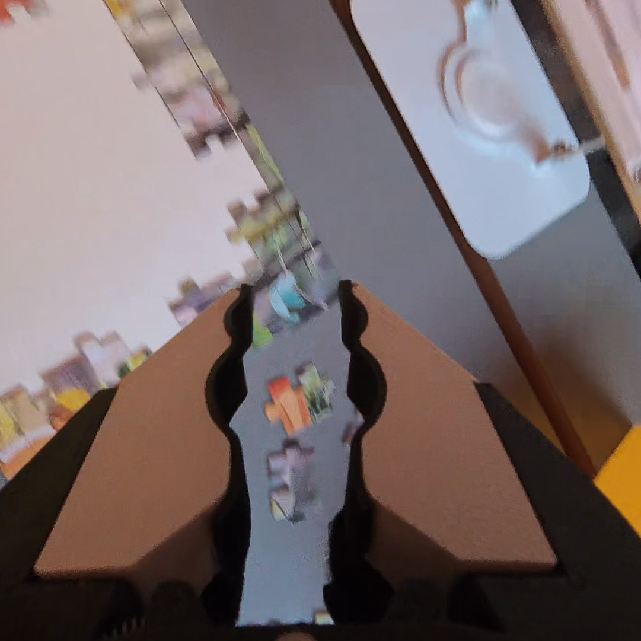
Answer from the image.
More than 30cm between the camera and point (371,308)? no
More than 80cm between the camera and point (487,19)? no
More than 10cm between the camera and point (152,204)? yes
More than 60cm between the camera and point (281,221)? no
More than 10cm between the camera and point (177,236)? yes
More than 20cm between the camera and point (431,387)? no
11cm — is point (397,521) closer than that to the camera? yes
